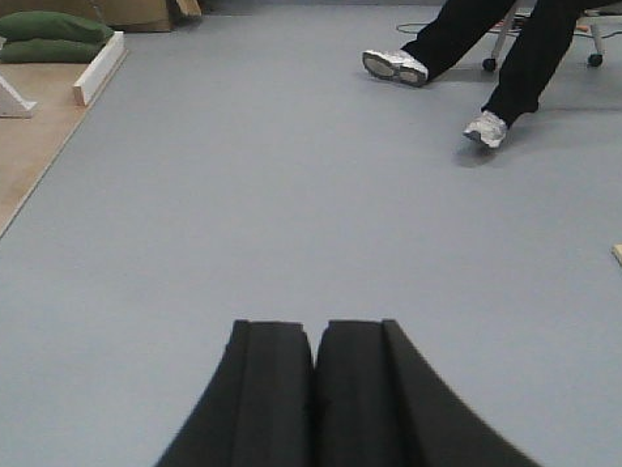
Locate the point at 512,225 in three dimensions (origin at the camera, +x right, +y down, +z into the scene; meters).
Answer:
(0.550, -0.022, 1.767)

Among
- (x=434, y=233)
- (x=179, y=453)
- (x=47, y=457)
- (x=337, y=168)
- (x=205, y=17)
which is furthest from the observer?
(x=205, y=17)

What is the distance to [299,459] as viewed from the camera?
101mm

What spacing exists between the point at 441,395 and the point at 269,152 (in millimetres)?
2015

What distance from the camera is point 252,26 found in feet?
10.56

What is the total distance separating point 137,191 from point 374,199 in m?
0.69

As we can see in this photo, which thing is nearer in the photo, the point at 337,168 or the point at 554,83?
the point at 337,168

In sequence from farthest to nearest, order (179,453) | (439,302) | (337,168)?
(337,168) → (439,302) → (179,453)

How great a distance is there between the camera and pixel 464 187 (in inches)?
76.22

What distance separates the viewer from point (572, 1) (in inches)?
81.25

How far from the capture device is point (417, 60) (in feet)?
8.43

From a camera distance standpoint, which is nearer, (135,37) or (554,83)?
(554,83)

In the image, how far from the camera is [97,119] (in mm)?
2272

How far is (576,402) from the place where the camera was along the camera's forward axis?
1.26 meters

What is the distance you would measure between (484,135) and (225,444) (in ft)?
6.65

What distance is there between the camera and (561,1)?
2.06 metres

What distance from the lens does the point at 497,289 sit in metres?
1.54

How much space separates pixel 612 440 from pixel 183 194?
4.040 feet

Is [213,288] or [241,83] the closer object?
[213,288]

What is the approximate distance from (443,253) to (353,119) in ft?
2.73

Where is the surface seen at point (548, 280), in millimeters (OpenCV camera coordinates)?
(569, 112, 1569)

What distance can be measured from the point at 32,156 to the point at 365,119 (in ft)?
3.67

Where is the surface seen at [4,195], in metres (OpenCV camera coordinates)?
(-0.854, -0.107, 1.819)
